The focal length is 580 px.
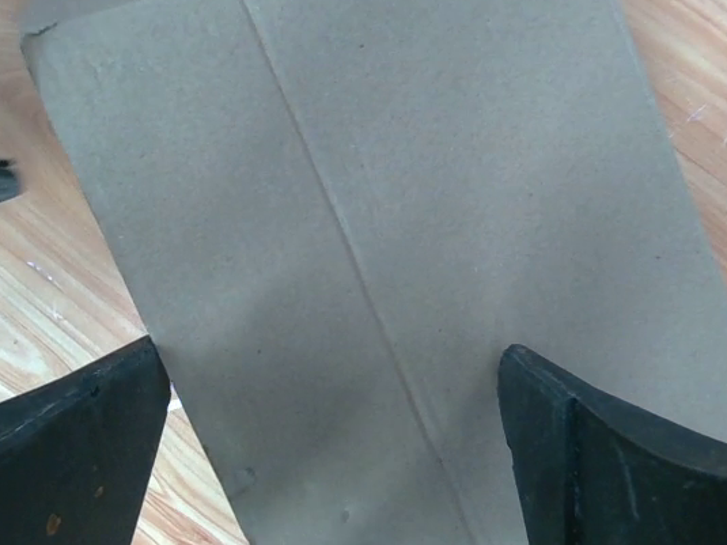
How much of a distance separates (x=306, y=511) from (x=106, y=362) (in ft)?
0.20

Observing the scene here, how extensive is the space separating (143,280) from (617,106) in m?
0.13

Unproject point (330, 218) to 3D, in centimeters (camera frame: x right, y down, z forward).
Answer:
(-0.8, -1.3, 14.2)

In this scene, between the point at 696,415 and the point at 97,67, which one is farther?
the point at 696,415

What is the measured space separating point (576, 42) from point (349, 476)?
12.5cm

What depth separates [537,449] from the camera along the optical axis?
116 millimetres

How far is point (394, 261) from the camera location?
5.71 inches

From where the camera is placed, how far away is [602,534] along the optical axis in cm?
8.6

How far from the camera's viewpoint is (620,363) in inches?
6.07

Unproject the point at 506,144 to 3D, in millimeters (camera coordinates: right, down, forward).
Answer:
(36, -32, 149)

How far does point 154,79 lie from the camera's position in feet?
0.44

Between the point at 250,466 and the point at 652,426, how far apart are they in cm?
9.1

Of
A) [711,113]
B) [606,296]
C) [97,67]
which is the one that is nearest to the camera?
[97,67]

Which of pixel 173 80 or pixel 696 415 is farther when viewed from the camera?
pixel 696 415

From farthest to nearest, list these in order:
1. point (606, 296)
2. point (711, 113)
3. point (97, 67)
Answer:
point (711, 113) → point (606, 296) → point (97, 67)

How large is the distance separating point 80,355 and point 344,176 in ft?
0.52

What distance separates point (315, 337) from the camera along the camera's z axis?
0.466 ft

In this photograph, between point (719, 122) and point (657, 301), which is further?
point (719, 122)

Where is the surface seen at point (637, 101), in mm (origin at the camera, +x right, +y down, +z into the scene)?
(72, -45, 155)

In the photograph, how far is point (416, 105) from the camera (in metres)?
0.15

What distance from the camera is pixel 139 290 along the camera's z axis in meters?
0.14

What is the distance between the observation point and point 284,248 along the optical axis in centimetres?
14.1

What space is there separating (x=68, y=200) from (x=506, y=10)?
178mm
